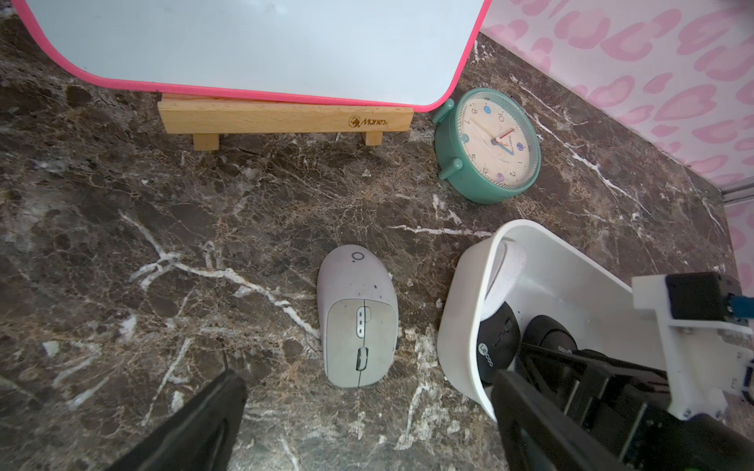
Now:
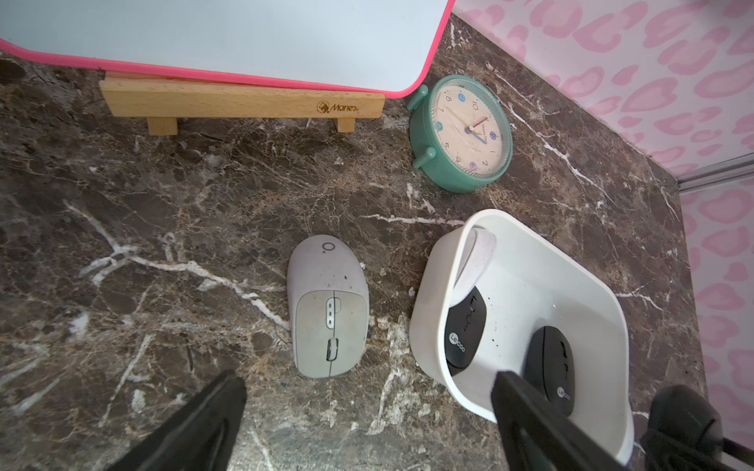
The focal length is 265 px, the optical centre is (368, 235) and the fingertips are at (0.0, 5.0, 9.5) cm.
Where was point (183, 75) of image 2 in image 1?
[229, 95]
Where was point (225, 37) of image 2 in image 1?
[268, 60]
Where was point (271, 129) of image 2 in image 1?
[303, 143]
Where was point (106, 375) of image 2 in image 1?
[149, 375]
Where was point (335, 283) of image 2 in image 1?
[366, 292]
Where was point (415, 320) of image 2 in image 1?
[443, 333]
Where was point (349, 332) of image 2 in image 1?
[379, 342]
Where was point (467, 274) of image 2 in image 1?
[498, 286]
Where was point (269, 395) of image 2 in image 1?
[299, 403]
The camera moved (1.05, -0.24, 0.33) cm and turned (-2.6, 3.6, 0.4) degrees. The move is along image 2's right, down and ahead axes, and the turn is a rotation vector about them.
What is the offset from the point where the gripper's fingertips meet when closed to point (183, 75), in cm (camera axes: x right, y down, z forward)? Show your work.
In image 1: (229, 95)
Lens distortion: small
With the camera's turn undone = (229, 95) rotated by (2.6, -3.6, -0.4) degrees = (202, 75)
Parallax in x = 202 - 183 = 19 px
Pixels from centre = 202 - 368 = -166 px
Depth = (focal length · move right - pixels from centre · move ahead) / parallax = (265 · 1.05 - (-166) · 0.33) / 19 = (278.25 - (-54.78)) / 19 = 333.03 / 19 = 17.5 cm
Right of the camera ≈ -12.2 cm
Down from the camera ≈ -9.9 cm
Offset = (right, down, depth) - fingertips = (-12.2, -9.9, 17.5) - (0.0, 5.0, 9.5) = (-12.2, -14.9, 8.0) cm
Between the fingers? no
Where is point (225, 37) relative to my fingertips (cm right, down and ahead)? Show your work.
In image 1: (268, 60)
Lens distortion: small
With the camera's turn undone = (268, 60) rotated by (2.6, -3.6, -0.4) degrees = (243, 38)
Parallax in x = 243 - 225 = 18 px
Pixels from centre = 243 - 368 = -125 px
Depth = (focal length · move right - pixels from centre · move ahead) / parallax = (265 · 1.05 - (-125) · 0.33) / 18 = (278.25 - (-41.25)) / 18 = 319.5 / 18 = 17.8 cm
Right of the camera ≈ -9.7 cm
Down from the camera ≈ -12.5 cm
Offset = (right, down, depth) - fingertips = (-9.7, -12.5, 17.8) - (0.0, 5.0, 9.5) = (-9.7, -17.5, 8.3) cm
Between the fingers? no
